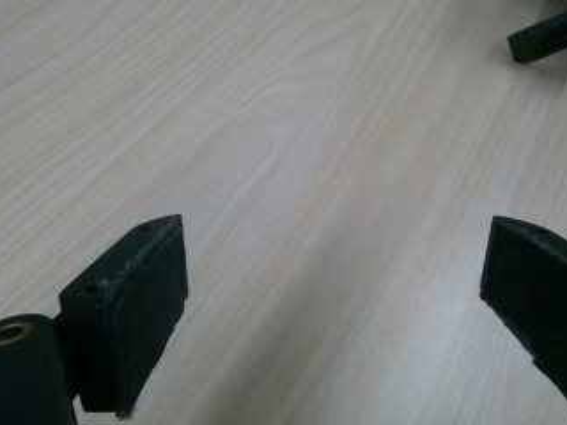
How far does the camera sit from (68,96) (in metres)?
0.21

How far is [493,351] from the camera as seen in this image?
17.1 centimetres

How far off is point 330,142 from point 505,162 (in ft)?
0.34

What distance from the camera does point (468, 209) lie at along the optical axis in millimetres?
202

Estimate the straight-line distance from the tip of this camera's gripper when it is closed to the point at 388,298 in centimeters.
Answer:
8.1

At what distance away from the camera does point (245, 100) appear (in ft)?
0.73

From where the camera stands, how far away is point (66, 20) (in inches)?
9.40

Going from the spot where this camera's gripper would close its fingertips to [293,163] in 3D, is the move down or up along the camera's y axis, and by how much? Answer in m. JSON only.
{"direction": "up", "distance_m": 0.034}

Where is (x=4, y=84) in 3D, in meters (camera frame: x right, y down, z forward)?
(-0.151, -0.070, 0.214)

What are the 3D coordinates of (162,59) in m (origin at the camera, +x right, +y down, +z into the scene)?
(-0.072, -0.091, 0.231)

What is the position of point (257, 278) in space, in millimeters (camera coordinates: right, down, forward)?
(-12, 31, 178)

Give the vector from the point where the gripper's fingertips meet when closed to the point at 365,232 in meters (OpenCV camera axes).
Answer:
(0.027, 0.003, 0.079)

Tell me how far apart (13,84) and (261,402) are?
0.21 m

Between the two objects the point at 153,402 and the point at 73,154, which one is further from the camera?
the point at 73,154

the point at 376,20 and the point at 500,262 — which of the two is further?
the point at 376,20

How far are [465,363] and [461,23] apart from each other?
0.766 feet

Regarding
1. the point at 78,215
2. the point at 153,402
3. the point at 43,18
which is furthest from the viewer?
the point at 43,18

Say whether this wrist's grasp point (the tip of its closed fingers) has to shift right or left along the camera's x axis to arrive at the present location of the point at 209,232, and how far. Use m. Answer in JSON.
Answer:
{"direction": "left", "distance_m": 0.050}

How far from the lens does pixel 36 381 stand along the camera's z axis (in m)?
0.05

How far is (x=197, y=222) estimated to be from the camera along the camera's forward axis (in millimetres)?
188

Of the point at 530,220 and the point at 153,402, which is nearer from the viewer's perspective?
the point at 153,402

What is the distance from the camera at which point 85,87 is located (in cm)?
21.7

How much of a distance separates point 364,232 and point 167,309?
0.13 metres

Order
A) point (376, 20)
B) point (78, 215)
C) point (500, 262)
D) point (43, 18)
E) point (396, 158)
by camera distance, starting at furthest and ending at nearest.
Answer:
1. point (376, 20)
2. point (43, 18)
3. point (396, 158)
4. point (78, 215)
5. point (500, 262)

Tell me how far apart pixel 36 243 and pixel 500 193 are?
23.6cm

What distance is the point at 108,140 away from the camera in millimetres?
203

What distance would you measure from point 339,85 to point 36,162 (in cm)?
16.9
